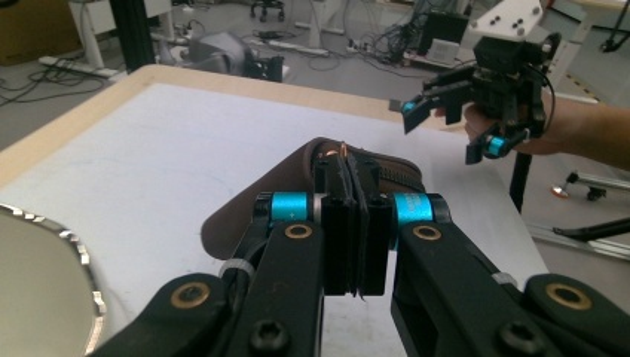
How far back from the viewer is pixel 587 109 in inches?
12.96

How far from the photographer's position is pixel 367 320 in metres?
0.235

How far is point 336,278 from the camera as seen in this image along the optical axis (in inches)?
3.39

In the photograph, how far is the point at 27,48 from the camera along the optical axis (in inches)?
73.38

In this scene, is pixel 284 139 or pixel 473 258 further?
pixel 284 139

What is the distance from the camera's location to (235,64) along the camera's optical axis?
5.903 ft

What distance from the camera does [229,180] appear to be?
340mm

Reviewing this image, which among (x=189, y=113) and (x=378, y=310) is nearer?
(x=378, y=310)

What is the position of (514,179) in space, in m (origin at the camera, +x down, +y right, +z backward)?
(0.001, 0.244, -0.391)

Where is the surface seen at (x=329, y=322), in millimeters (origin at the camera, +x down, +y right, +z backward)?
(102, 10, -229)

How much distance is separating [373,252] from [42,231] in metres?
0.165

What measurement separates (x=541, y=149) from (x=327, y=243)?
0.366 metres

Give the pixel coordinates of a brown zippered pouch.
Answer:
(266,182)

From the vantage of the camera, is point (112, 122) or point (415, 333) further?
point (112, 122)

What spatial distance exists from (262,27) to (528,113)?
3046mm

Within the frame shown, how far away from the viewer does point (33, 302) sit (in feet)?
0.545

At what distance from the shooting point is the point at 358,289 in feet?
0.291

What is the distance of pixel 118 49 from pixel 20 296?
2392 mm
